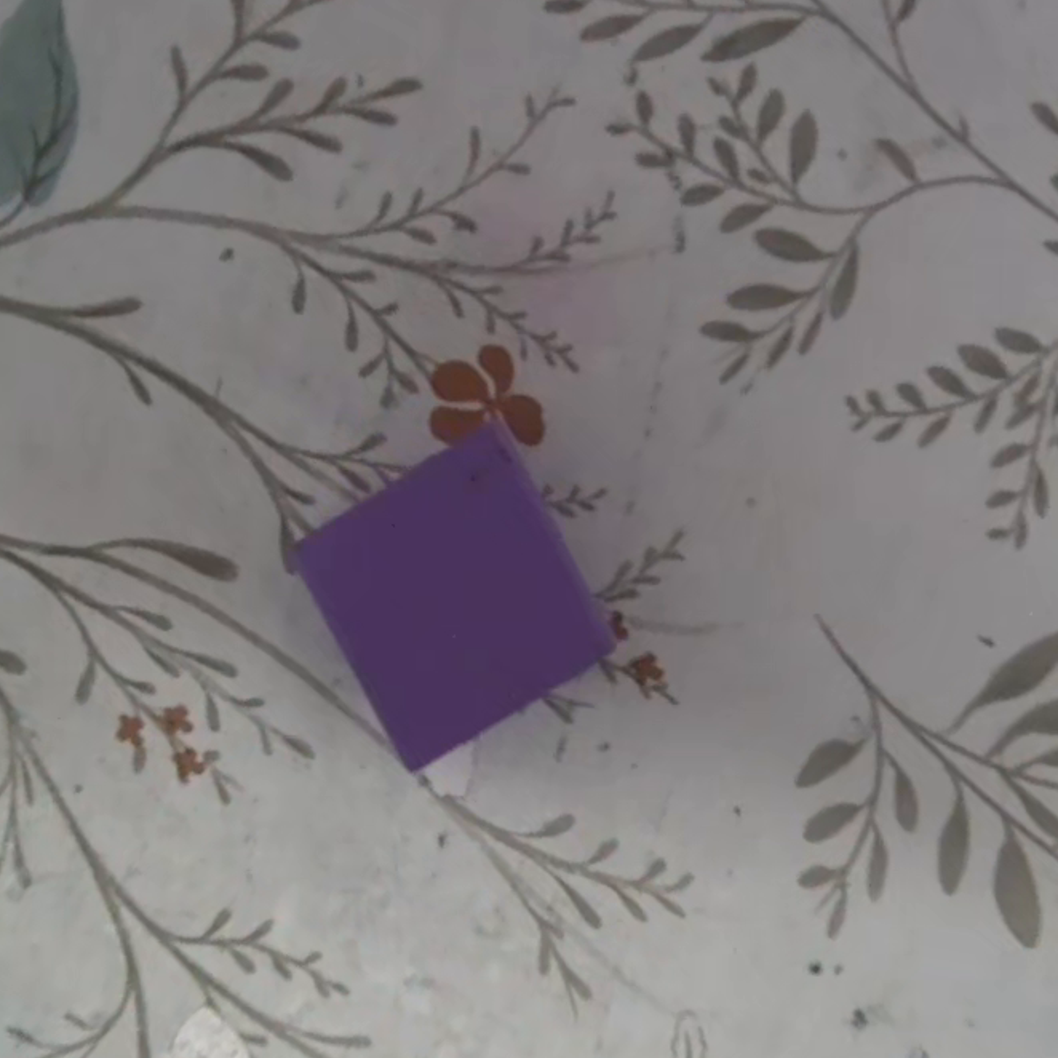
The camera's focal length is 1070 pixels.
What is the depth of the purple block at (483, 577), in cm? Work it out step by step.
Real size ≈ 2.8 cm
Edges: (347, 656), (558, 535)
Size in the image = √((558 - 347)² + (656 - 535)²) = 243 px
Distance from the camera = focal length × real size / size in the image = 1070 × 2.8 / 243 = 12.3 cm
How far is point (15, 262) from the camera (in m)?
0.140
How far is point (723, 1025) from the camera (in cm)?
14.8
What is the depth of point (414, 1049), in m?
0.149
